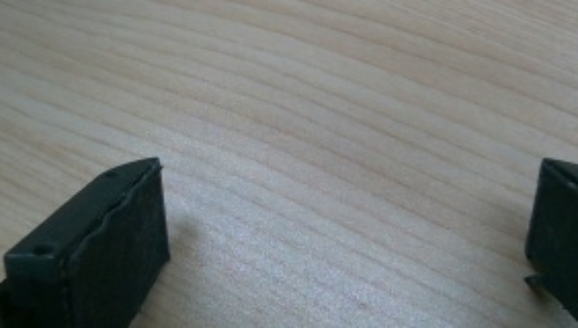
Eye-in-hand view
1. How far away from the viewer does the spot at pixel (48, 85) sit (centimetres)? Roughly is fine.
13 cm
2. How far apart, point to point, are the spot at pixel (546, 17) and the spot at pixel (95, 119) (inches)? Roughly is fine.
5 in
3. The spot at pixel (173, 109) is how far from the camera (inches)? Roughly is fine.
5 in
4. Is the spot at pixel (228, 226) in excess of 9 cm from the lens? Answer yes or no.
Yes
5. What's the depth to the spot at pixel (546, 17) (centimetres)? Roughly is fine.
13 cm
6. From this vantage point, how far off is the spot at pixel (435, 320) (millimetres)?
97 mm
